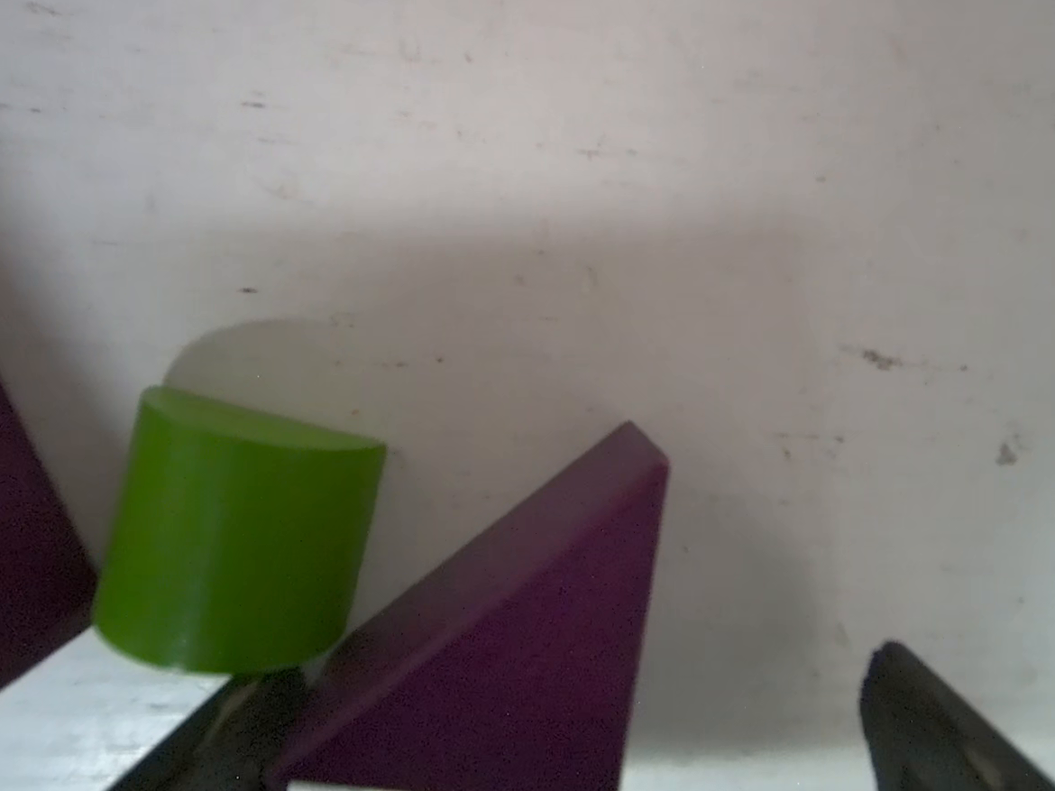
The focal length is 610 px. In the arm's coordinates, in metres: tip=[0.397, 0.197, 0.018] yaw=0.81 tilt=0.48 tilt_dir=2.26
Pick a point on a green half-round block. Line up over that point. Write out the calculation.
Green half-round block: pixel (233, 537)
Where the gripper would land: (587, 678)
Offset right in the image ≈ -0.048 m
Offset up in the image ≈ 0.025 m
Image right, in the arm's axes = (cos(yaw), sin(yaw)) = (cos(0.81), sin(0.81)) = (0.689, 0.724)
Image up, in the arm's axes = (-sin(yaw), cos(yaw)) = (-0.724, 0.689)
Move = offset right * image right + offset up * image up = -0.048 * (0.689, 0.724) + 0.025 * (-0.724, 0.689) = (-0.051, -0.018) m
New position = tip + move = (0.397, 0.197) + (-0.051, -0.018) = (0.346, 0.179) m
Distance to move = sqrt((-0.051)^2 + (-0.018)^2) = 0.054 m
Lined up before moving (within 0.02 m)? 0.054 >= 0.02, so no
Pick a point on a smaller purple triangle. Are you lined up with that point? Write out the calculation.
Smaller purple triangle: pixel (522, 639)
Where the gripper would land: (587, 678)
Offset right in the image ≈ -0.010 m
Offset up in the image ≈ 0.016 m
Image right, in the arm's axes = (cos(yaw), sin(yaw)) = (cos(0.81), sin(0.81)) = (0.689, 0.724)
Image up, in the arm's axes = (-sin(yaw), cos(yaw)) = (-0.724, 0.689)
Move = offset right * image right + offset up * image up = -0.010 * (0.689, 0.724) + 0.016 * (-0.724, 0.689) = (-0.018, 0.004) m
New position = tip + move = (0.397, 0.197) + (-0.018, 0.004) = (0.379, 0.201) m
Distance to move = sqrt((-0.018)^2 + 0.004^2) = 0.018 m
Lined up (within 0.02 m)? 0.018 < 0.02, so yes
